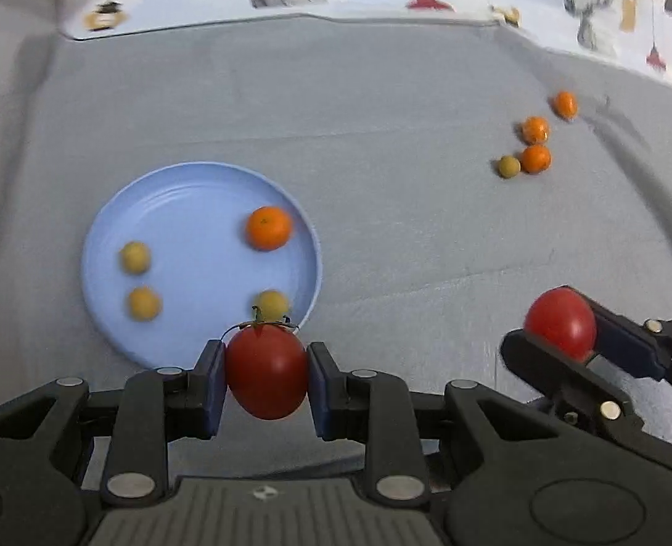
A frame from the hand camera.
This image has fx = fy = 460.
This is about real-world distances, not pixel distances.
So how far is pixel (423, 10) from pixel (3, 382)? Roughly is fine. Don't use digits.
seventy centimetres
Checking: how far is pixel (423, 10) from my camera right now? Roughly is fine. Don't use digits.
sixty centimetres
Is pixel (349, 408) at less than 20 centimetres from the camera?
yes
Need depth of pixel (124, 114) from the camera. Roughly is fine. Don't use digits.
forty-three centimetres
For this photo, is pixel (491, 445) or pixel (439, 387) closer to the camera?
pixel (491, 445)
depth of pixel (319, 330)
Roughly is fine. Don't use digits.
thirty-eight centimetres
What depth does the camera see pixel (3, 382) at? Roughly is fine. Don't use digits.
twenty-seven centimetres
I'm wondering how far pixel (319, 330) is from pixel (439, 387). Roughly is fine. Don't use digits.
twelve centimetres
